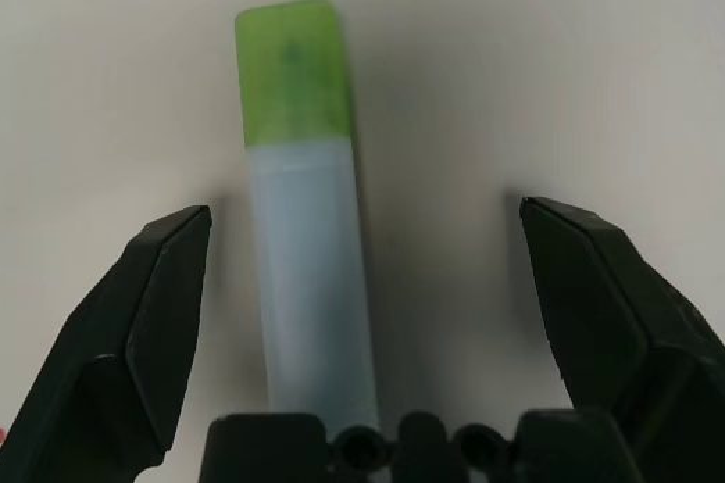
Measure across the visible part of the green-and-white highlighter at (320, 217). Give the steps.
Physical size ≈ 2.5 cm
Opposite edges: (255, 223), (359, 214)
Size in pixels = √((359 - 255)² + (223 - 214)²) = 104 px
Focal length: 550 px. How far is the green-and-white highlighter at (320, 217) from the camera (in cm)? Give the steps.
Distance from the camera = focal length × physical size / size in pixels = 550 × 2.5 / 104 = 13.2 cm
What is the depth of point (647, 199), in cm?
12.3
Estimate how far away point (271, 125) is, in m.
0.132
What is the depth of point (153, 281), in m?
0.091
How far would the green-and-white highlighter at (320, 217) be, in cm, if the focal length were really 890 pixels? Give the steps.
Distance from the camera = focal length × physical size / size in pixels = 890 × 2.5 / 104 = 21.4 cm
